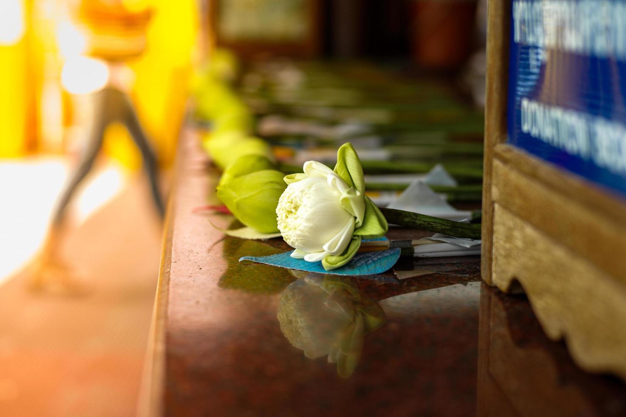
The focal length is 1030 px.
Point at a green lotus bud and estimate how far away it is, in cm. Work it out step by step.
Location: (254, 198)
Edge pixels: (222, 184), (275, 210)
Apparent size = √((275 - 222)² + (210 - 184)²) = 59 px
True size ≈ 4.7 cm
Depth = focal length · true size / apparent size = 1030 · 4.7 / 59 = 82.1 cm
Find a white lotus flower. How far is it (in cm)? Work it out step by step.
Location: (318, 214)
Edge pixels: (310, 261), (329, 169)
Apparent size = √((329 - 310)² + (261 - 169)²) = 94 px
True size ≈ 6.6 cm
Depth = focal length · true size / apparent size = 1030 · 6.6 / 94 = 72.3 cm
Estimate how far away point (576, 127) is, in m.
0.609
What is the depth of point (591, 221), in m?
0.579
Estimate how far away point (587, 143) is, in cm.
59.8
